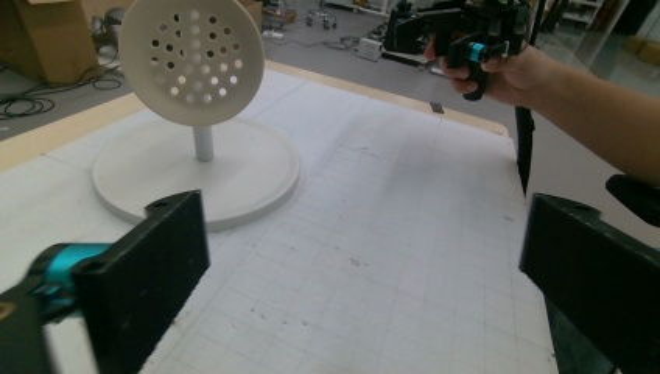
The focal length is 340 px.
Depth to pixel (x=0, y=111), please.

Roughly 153.5 cm.

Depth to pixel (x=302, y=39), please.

Roughly 311.6 cm.

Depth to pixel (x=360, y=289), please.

Roughly 27.4 cm.

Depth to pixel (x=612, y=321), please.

Roughly 6.8 cm.

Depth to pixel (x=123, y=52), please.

Roughly 26.5 cm.

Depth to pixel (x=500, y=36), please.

Roughly 32.7 cm.

